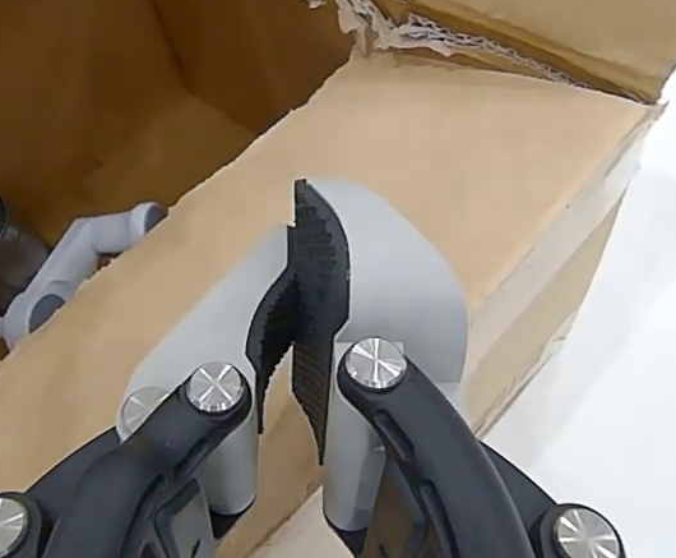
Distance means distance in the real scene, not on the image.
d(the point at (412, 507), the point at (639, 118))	15 centimeters.
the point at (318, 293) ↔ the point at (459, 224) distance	8 centimeters.
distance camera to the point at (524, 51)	20 centimeters.
